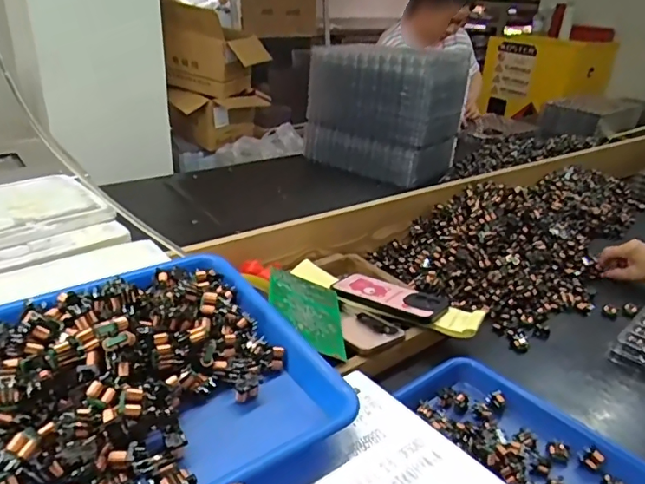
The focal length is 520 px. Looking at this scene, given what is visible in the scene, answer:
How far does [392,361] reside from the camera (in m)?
0.682

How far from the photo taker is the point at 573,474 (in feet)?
1.812

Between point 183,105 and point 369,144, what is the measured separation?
1.033 metres

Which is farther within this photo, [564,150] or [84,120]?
[84,120]

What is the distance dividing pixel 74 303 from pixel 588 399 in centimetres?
60.5

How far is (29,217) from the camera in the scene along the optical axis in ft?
2.263

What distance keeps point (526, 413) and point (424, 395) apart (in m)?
0.119

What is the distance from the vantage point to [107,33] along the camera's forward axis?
1753 millimetres

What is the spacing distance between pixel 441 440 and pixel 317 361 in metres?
0.115

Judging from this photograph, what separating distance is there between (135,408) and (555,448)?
448mm

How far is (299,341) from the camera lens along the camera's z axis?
455 mm

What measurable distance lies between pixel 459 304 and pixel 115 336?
57.6 cm

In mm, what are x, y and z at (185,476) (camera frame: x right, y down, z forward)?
(-91, 155, 346)

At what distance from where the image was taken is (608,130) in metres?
1.986

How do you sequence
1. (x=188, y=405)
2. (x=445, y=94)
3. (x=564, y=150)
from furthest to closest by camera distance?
1. (x=564, y=150)
2. (x=445, y=94)
3. (x=188, y=405)

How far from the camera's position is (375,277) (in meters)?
0.841

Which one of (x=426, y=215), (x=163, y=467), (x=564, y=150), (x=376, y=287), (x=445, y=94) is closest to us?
(x=163, y=467)

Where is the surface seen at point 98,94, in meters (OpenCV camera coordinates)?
(-0.779, -0.511, 1.816)

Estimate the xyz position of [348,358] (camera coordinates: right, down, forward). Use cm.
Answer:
(3.3, 14.5, 64.8)

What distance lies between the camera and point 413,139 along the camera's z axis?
1.261 meters

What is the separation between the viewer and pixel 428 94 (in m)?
1.222

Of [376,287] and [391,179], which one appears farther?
[391,179]
